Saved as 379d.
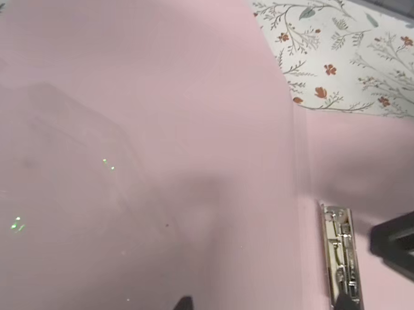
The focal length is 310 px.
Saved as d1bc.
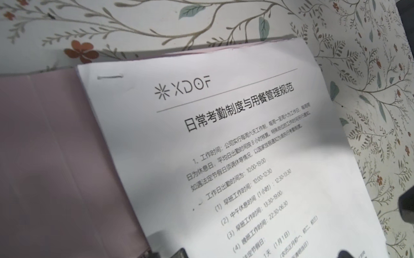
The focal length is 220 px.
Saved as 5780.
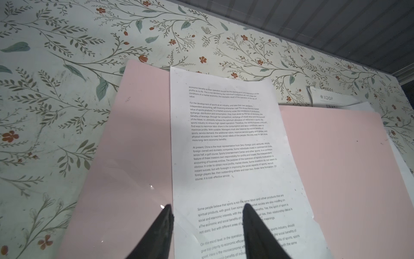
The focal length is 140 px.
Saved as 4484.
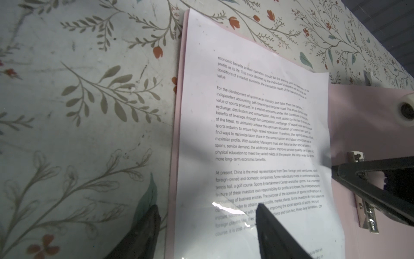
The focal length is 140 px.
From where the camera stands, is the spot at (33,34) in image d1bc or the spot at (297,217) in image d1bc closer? The spot at (33,34) in image d1bc.
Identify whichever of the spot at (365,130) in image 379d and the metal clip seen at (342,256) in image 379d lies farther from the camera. The spot at (365,130) in image 379d.
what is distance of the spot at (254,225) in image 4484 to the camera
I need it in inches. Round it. Approximately 5 inches.
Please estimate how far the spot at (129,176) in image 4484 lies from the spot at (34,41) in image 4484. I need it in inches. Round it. Approximately 4 inches.
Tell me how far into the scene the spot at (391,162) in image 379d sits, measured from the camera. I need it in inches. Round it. Approximately 12 inches.
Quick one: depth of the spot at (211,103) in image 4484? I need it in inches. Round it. Approximately 5 inches.
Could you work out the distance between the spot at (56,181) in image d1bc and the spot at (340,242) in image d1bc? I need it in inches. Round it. Approximately 9 inches.
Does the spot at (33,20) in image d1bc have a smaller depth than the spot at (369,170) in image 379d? Yes.
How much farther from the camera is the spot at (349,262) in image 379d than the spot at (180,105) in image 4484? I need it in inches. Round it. 5 inches.
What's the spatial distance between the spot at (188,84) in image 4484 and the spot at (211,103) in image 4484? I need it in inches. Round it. Approximately 1 inch.
